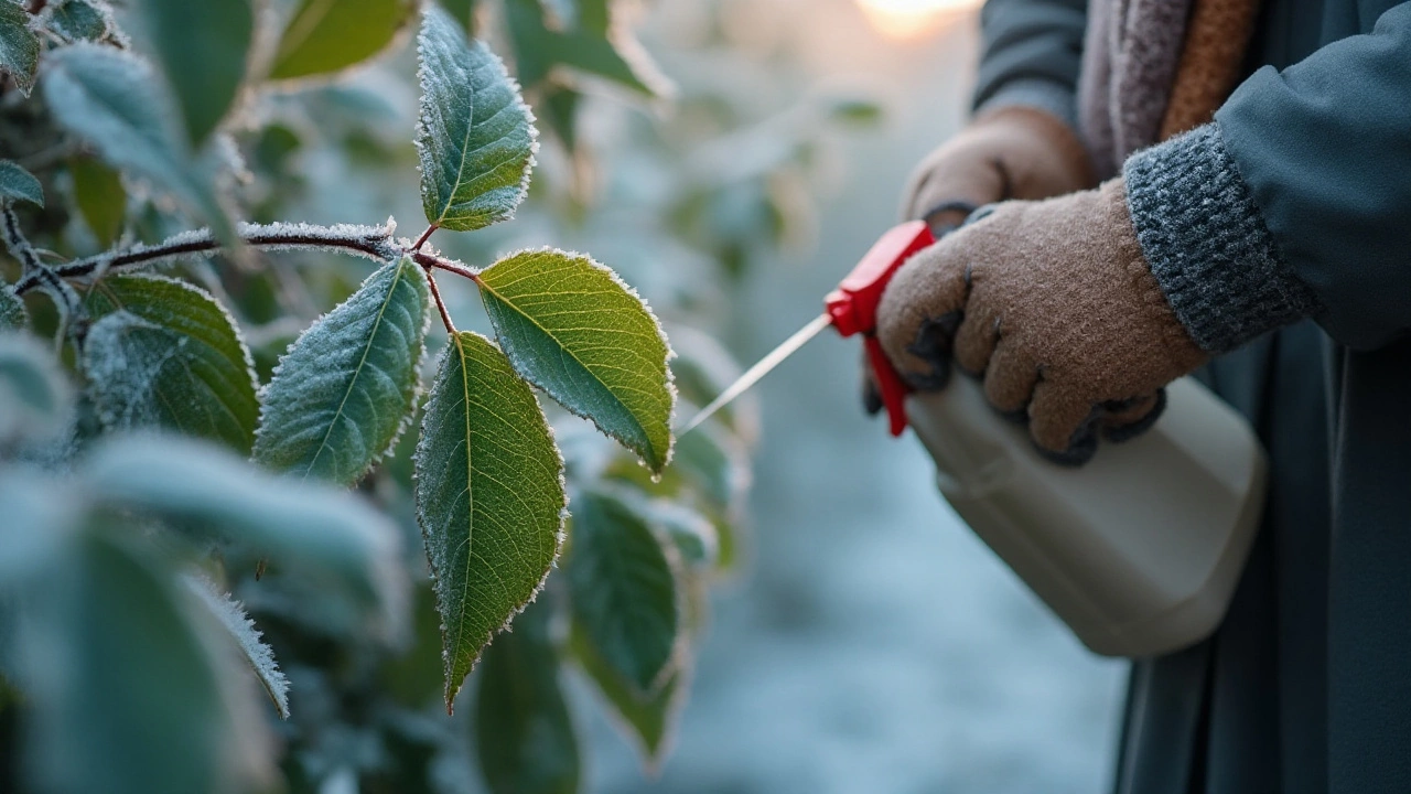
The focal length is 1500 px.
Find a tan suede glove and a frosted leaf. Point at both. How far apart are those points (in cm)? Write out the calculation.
Tan suede glove: pixel (1044, 318), depth ≈ 56.8 cm
Frosted leaf: pixel (484, 499), depth ≈ 46.5 cm
Offset in the image plane ≈ 20.6 cm
Depth offset = 56.8 - 46.5 = 10.3 cm
Distance = sqrt(offset in the image plane^2 + depth offset^2) = sqrt(20.6^2 + 10.3^2) = 23.0 cm
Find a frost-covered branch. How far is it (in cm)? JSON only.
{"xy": [248, 235], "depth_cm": 47.2}
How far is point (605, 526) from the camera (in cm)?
67.5
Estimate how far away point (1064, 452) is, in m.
0.605
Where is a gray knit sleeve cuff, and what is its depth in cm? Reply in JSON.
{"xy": [1210, 243], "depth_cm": 53.6}
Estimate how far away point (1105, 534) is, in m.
0.616
